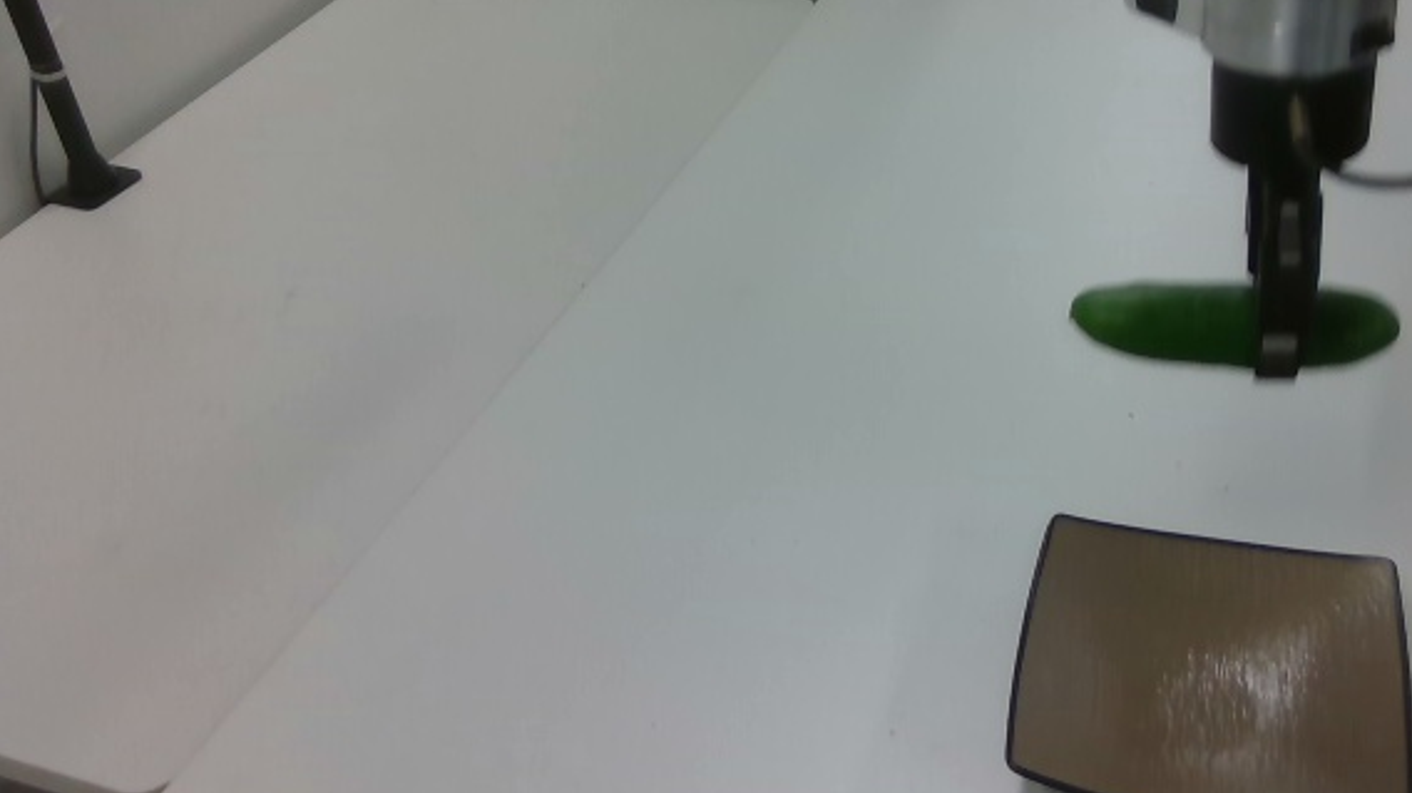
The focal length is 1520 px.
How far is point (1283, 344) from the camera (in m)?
0.782
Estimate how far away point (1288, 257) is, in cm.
71.9
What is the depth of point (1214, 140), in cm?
75.0
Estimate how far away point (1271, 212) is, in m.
0.735
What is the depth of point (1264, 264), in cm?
72.2
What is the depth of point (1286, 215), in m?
0.735
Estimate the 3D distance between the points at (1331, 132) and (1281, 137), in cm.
2.3
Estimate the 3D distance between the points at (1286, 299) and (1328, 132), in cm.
8.2
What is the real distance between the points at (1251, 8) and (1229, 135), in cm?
7.2
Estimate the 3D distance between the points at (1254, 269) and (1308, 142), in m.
0.079
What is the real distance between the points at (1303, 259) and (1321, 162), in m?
0.047
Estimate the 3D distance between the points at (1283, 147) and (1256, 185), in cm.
6.3
